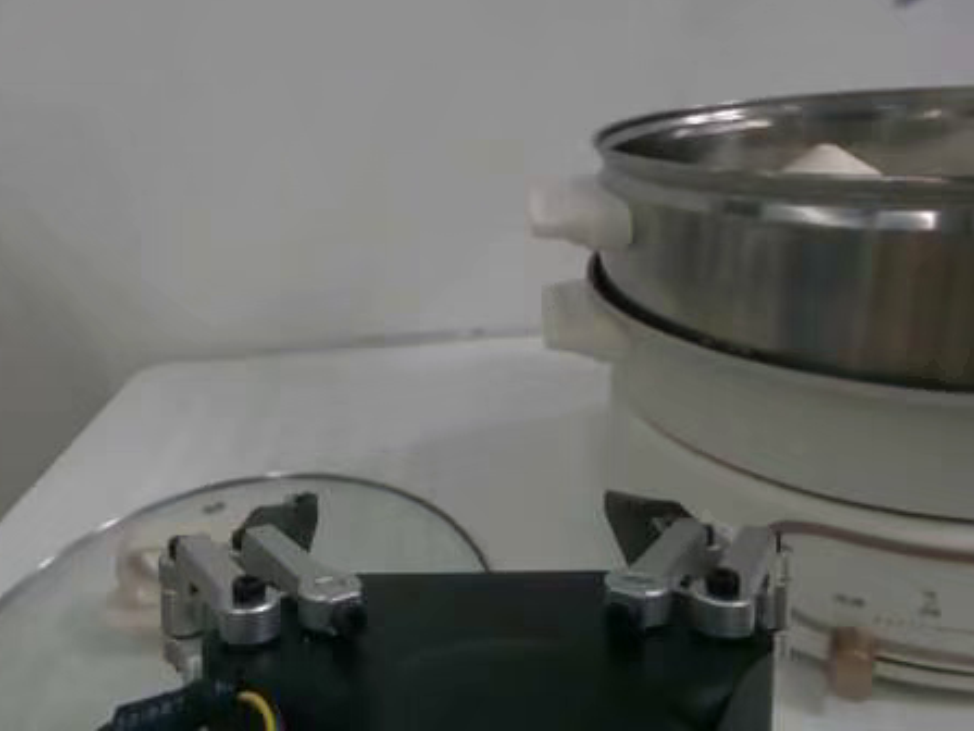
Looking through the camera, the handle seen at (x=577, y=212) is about 33.3 cm away.
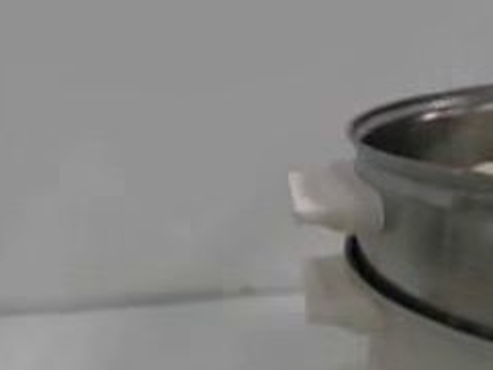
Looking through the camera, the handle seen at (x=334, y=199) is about 34.7 cm away.
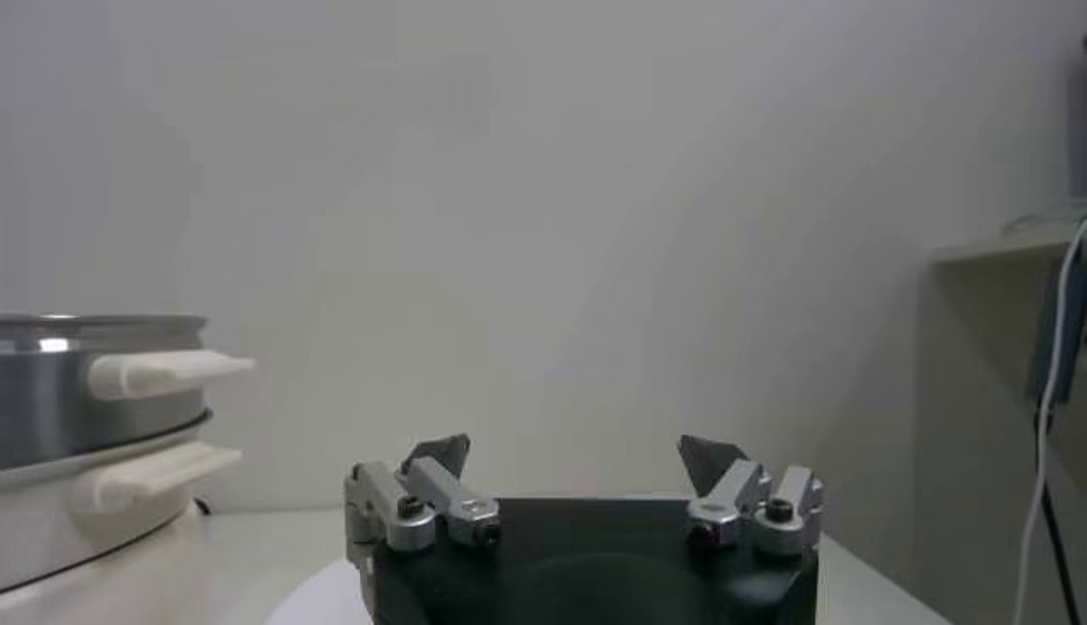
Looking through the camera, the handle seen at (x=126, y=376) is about 30.9 cm away.
